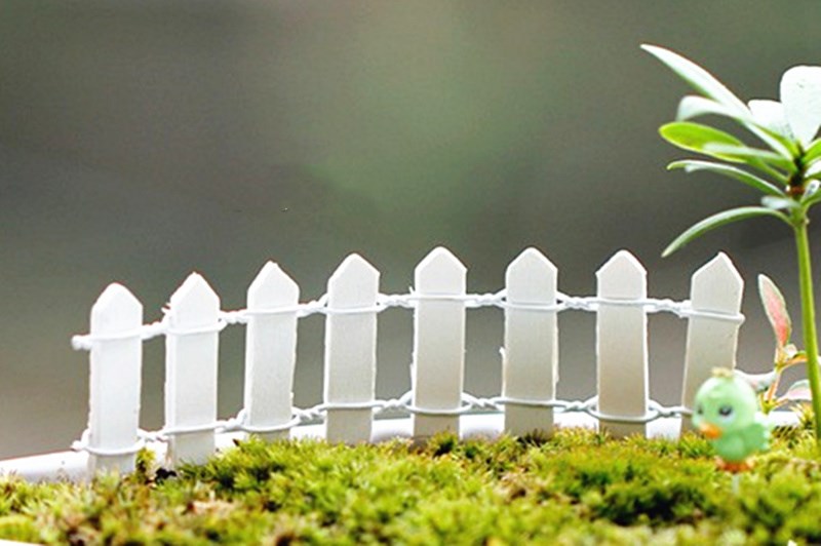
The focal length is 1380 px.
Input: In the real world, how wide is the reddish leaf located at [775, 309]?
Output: The span of the reddish leaf located at [775, 309] from edge to edge is 0.4 centimetres.
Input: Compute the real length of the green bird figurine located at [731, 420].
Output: The estimate for the length of the green bird figurine located at [731, 420] is 1.7 centimetres.
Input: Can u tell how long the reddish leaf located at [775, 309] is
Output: At its longest, the reddish leaf located at [775, 309] measures roughly 1.4 centimetres.
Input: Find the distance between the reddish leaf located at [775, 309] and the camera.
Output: Seen from the camera, the reddish leaf located at [775, 309] lies at a depth of 26.4 centimetres.
